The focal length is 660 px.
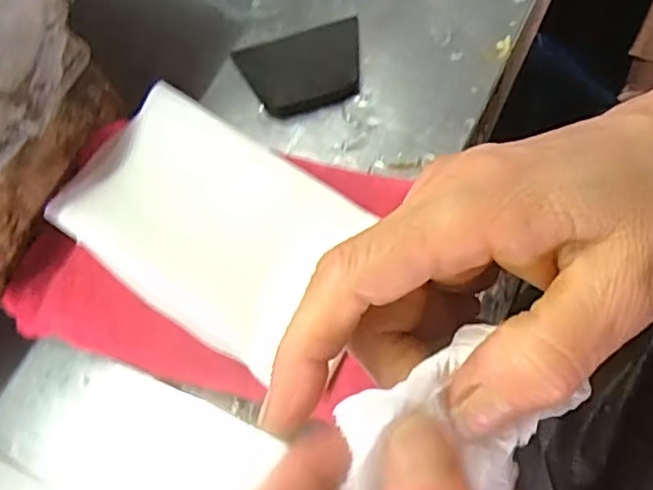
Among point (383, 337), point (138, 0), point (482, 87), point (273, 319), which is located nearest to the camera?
point (383, 337)

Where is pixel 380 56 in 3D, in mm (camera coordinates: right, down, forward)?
(32, -113, 387)

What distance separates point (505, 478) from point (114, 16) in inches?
17.89

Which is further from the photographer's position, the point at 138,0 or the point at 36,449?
the point at 138,0

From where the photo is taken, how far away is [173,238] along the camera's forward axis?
11.88 inches

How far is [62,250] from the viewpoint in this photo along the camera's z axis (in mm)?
306

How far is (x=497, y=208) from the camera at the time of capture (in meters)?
0.156

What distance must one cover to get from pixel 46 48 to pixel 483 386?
0.237 m

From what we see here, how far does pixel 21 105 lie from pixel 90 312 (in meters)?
0.094

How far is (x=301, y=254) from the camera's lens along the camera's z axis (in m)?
0.296

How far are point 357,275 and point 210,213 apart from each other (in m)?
0.160

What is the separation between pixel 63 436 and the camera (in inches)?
13.23

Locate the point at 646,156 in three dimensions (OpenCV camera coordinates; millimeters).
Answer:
(82, -23, 162)

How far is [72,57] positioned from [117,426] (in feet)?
0.586

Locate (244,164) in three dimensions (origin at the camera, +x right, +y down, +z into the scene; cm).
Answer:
(-3.8, -3.8, 30.9)

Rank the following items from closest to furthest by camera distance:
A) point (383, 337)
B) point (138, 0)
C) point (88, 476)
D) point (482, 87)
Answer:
point (383, 337) → point (88, 476) → point (482, 87) → point (138, 0)

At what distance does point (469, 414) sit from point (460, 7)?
29.9 centimetres

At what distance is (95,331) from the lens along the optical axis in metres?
0.299

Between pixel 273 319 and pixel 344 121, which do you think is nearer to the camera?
pixel 273 319

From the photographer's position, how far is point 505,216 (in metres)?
0.157

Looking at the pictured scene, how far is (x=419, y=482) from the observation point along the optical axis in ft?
0.482

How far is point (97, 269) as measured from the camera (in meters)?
0.299

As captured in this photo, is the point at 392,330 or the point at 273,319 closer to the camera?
the point at 392,330
